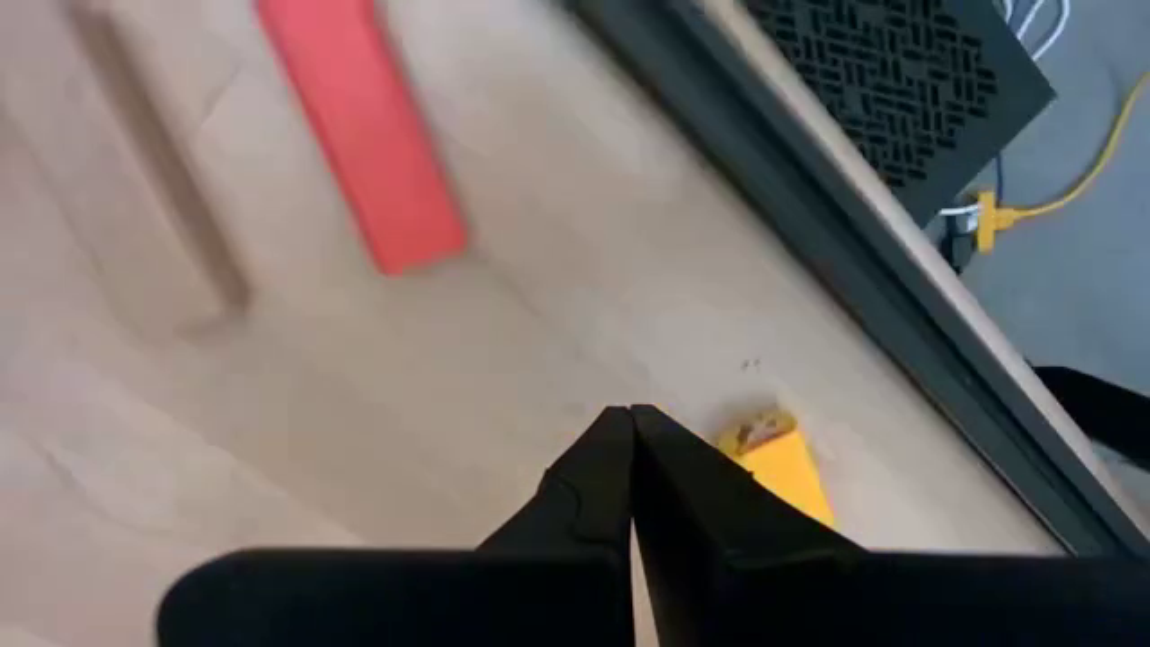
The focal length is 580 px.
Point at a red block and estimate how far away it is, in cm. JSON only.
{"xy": [329, 33], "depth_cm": 12.3}
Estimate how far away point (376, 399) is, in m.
0.167
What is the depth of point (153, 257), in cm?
14.3
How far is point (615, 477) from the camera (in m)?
0.073
